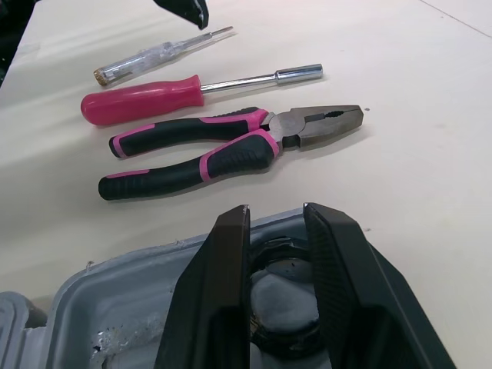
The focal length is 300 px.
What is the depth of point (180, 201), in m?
0.174
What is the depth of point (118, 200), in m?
0.182
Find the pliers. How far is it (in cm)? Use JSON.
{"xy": [258, 132], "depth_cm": 17.2}
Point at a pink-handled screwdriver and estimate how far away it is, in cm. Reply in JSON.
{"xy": [120, 105], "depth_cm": 21.3}
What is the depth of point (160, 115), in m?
0.225
